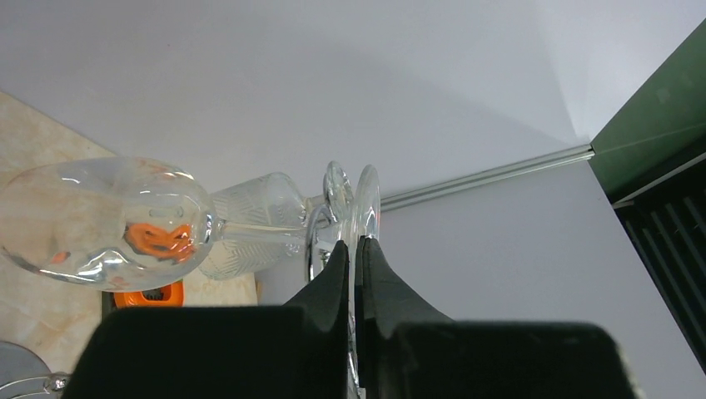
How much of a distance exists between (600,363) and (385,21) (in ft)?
1.509

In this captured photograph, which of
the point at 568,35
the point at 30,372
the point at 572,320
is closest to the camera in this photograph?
the point at 572,320

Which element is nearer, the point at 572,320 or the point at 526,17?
the point at 572,320

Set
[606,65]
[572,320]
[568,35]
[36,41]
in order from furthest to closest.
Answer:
[606,65], [568,35], [36,41], [572,320]

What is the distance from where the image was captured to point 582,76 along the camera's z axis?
2.125 ft

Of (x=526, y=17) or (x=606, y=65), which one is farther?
(x=606, y=65)

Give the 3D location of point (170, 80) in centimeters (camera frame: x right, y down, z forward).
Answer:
(-22.9, -14.5, 43.3)

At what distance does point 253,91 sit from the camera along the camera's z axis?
487mm

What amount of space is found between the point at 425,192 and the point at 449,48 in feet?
1.700

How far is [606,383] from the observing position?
0.029m

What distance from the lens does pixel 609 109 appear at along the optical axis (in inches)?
31.47

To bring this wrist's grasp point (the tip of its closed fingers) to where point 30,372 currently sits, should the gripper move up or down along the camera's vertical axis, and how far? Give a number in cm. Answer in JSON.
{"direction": "down", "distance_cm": 13.8}

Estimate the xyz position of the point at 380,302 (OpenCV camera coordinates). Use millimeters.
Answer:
(5, 23, 81)

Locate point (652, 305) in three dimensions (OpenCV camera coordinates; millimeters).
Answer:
(694, 251, 840)

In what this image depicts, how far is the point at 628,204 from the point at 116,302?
115.56 inches

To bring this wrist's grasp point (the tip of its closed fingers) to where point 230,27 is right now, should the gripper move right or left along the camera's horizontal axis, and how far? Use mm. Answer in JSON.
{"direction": "left", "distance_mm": 139}

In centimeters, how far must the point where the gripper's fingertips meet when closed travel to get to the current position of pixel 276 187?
10.8

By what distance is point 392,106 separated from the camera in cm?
60.0

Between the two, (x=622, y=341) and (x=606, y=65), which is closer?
(x=606, y=65)

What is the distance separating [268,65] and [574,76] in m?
0.538

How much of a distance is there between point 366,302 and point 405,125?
612 millimetres

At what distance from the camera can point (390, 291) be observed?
0.295 ft

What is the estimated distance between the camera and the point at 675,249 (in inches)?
90.48

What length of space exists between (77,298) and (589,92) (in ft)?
2.951

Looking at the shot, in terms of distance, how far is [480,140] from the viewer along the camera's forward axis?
0.798m

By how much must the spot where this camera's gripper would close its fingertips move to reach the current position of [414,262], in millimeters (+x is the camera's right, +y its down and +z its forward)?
(146, 147, 802)

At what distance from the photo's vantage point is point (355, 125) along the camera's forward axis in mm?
624
